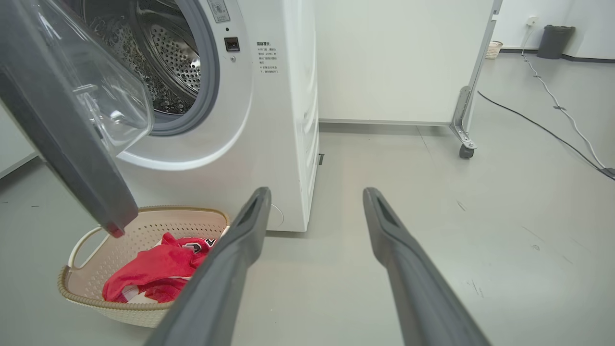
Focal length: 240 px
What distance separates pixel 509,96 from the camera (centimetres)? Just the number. 143.5
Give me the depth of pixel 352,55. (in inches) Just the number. 34.9
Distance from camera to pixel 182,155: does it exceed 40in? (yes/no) No
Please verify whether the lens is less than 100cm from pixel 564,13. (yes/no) No
